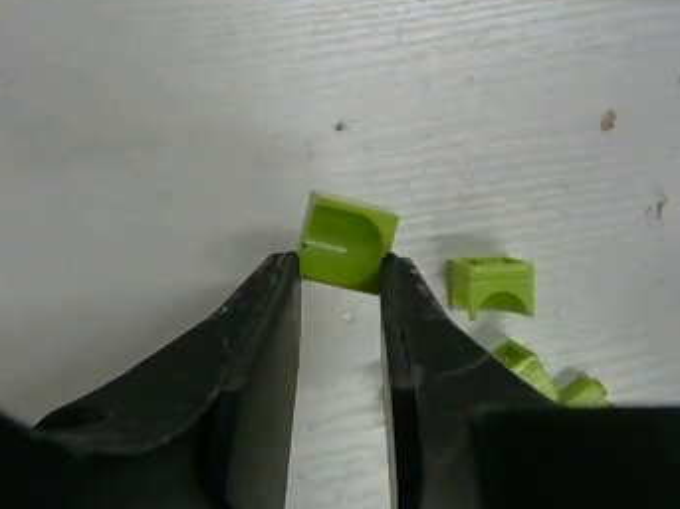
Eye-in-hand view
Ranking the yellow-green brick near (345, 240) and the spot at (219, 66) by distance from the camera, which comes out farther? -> the spot at (219, 66)
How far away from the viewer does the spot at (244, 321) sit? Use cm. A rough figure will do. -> about 11 cm
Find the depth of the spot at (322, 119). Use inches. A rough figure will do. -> about 7 in
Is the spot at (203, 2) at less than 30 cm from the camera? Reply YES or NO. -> YES
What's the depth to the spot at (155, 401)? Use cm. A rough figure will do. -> about 8 cm
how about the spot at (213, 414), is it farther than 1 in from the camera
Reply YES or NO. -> YES
